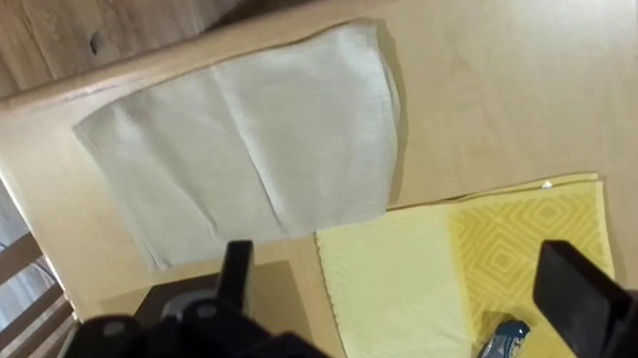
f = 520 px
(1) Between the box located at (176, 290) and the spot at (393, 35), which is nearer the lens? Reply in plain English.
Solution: The spot at (393, 35), I think.
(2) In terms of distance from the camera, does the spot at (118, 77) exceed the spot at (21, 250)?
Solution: no
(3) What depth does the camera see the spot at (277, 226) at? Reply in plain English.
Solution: It's roughly 62.9 centimetres from the lens.
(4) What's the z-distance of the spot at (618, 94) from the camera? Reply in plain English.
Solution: Close to 56.1 centimetres.
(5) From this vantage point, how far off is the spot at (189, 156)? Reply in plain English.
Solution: Estimated at 60.3 centimetres.
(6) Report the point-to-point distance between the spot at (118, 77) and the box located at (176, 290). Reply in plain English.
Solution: Around 26.8 centimetres.
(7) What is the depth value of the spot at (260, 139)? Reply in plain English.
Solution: 58.5 centimetres.
